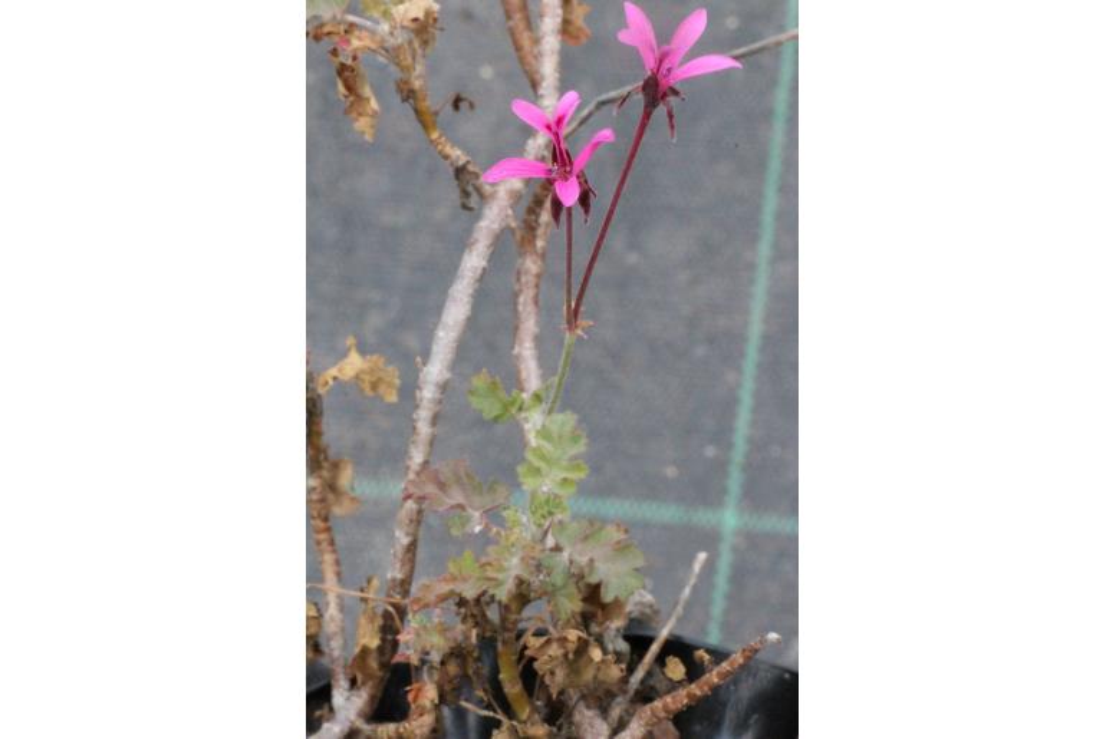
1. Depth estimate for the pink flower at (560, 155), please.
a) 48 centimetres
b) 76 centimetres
a)
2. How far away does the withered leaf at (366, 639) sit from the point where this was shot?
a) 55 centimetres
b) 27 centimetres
a)
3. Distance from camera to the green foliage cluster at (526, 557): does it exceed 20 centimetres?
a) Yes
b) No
a)
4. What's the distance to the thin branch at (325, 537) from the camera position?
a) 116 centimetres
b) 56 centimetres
b)
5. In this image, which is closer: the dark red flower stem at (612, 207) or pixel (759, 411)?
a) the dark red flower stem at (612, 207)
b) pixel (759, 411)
a)
